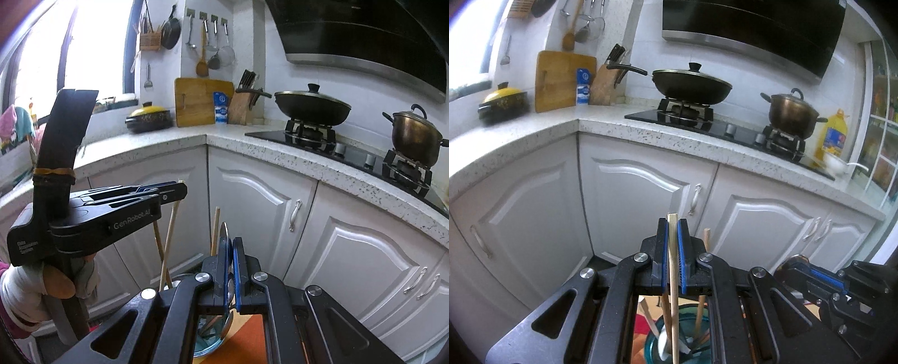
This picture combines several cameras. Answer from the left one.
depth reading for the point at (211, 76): 83.5cm
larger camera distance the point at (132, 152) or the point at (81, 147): The point at (81, 147)
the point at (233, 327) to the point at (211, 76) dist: 113.1cm
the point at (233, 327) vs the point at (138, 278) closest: The point at (233, 327)
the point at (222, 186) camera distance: 69.6cm
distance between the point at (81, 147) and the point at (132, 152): 44.5cm
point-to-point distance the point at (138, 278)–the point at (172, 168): 53.9cm
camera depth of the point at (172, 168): 61.3cm
